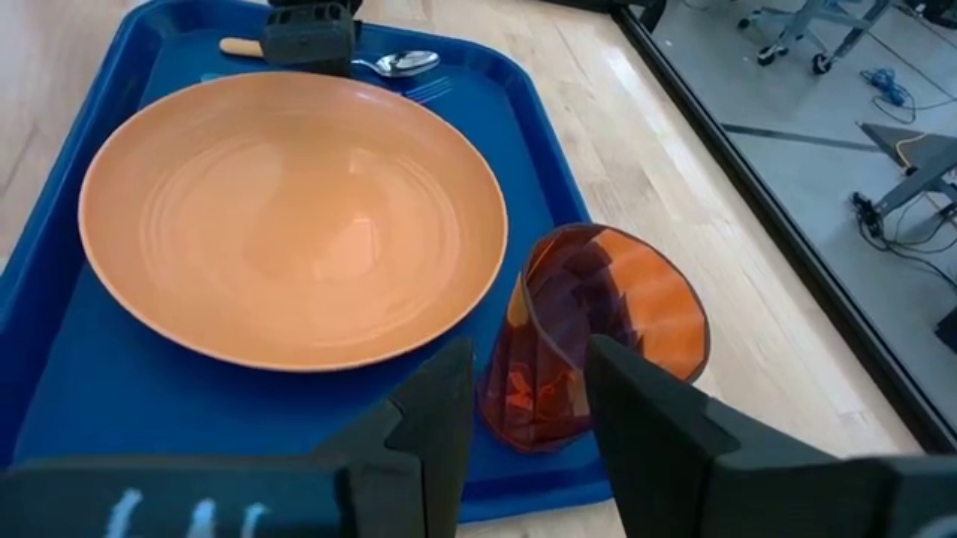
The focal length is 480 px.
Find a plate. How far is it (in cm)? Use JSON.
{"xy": [293, 221], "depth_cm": 31.9}
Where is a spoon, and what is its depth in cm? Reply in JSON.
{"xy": [404, 65], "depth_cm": 45.2}
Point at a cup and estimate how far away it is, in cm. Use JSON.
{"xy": [600, 286], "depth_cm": 23.7}
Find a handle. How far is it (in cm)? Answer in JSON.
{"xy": [234, 45], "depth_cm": 41.5}
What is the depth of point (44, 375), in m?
0.23
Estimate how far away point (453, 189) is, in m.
0.36
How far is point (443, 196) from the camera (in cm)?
35.5
